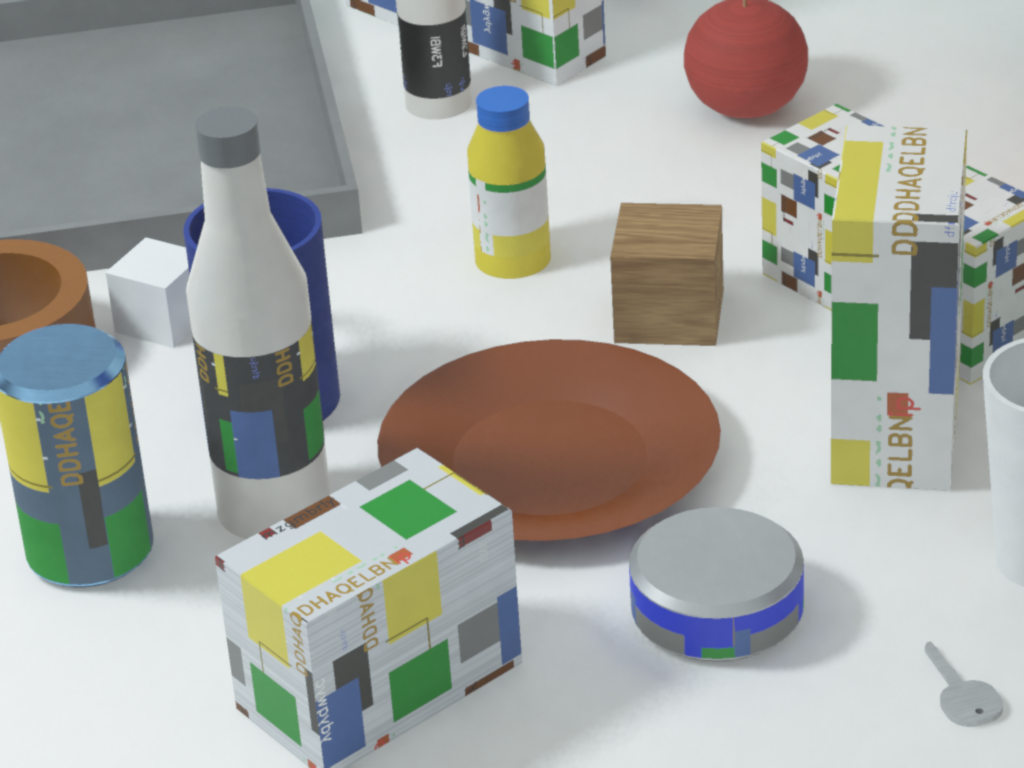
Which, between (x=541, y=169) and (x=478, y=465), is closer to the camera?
(x=478, y=465)

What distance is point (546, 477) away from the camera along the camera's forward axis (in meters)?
1.579

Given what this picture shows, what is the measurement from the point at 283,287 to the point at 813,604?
11.96 inches

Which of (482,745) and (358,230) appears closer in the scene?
(482,745)

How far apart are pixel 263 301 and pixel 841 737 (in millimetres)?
350

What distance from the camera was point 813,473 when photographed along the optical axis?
1576 millimetres

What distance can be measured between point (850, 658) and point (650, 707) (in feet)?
0.334

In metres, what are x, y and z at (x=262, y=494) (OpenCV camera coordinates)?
(-0.127, 0.056, 1.536)

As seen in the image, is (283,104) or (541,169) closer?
(541,169)

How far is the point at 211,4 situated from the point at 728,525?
27.67 inches

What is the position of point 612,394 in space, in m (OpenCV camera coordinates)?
(0.054, 0.006, 1.631)

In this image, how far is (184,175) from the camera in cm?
185.8

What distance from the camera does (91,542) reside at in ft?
4.956

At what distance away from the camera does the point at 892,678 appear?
1438 mm

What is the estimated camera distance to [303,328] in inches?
59.03

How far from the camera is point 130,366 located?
1694 mm

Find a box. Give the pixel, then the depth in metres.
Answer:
(897, 306), 1.497 metres

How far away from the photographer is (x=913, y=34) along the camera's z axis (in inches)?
77.19
